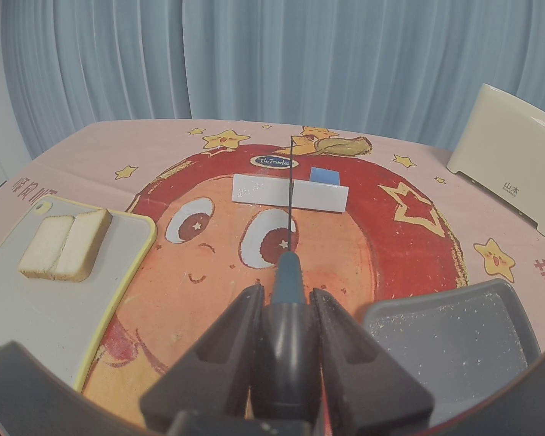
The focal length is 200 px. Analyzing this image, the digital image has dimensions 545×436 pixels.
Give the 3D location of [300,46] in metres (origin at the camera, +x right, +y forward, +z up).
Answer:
(0.101, 0.605, 0.677)

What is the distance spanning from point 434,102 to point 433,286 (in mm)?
958

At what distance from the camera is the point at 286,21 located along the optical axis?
52.4cm

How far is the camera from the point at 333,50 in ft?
1.863

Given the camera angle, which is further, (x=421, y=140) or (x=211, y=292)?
(x=421, y=140)

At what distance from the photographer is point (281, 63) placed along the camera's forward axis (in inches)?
25.40

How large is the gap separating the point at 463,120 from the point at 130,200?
1213 mm

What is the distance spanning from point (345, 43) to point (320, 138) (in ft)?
1.958

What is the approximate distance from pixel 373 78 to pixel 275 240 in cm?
81.7

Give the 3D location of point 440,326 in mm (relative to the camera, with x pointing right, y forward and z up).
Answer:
(116, 104, -83)

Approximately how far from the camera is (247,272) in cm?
15.2

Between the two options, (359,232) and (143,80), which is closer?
(359,232)

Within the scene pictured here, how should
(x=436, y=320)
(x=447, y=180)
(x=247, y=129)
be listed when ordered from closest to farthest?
(x=436, y=320) → (x=447, y=180) → (x=247, y=129)

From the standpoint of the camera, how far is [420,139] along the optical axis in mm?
761

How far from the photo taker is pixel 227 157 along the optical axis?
27.7 centimetres

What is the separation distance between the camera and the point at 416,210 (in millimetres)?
194

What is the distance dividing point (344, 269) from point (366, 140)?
0.930 ft

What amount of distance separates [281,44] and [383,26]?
40.5 centimetres

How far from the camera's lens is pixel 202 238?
0.174 meters

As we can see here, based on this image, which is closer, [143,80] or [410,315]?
[410,315]

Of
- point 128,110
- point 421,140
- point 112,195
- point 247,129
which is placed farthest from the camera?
point 128,110

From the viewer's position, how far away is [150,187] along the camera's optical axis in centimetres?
22.7

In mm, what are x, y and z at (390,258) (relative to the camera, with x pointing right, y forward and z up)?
(101, 155, -37)
